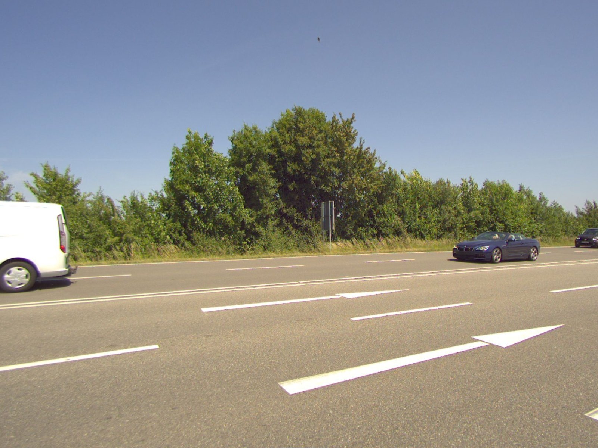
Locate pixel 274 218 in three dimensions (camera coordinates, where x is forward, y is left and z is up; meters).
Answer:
(22.52, 1.49, 0.31)

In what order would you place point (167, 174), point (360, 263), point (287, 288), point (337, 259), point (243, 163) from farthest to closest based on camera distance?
point (167, 174) > point (243, 163) > point (337, 259) > point (360, 263) > point (287, 288)

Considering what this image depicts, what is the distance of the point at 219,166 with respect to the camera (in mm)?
21257

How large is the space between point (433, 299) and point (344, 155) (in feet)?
56.2

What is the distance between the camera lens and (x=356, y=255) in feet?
57.5

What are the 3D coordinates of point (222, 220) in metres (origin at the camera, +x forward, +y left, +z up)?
(23.96, 4.94, 0.20)

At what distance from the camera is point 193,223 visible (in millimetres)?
21041

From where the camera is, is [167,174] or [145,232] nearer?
[145,232]

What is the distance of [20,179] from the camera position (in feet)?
60.1

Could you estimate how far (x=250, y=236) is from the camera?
2329cm

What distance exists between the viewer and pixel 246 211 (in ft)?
77.2

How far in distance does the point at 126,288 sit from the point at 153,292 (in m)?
0.96

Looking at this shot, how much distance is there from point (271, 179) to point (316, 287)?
15.8 m

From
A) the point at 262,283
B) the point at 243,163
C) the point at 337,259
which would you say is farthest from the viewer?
the point at 243,163

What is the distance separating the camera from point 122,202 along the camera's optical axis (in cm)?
2079

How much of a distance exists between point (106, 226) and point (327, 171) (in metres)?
16.4

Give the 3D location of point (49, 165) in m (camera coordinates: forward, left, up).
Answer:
(19.12, 12.88, 2.91)

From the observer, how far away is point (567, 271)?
1193cm

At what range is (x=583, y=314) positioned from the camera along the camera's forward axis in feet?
20.8

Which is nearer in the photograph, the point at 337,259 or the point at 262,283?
the point at 262,283

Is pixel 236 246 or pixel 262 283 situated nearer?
pixel 262 283

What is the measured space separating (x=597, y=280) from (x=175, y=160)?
20564mm

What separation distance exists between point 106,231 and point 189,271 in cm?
299
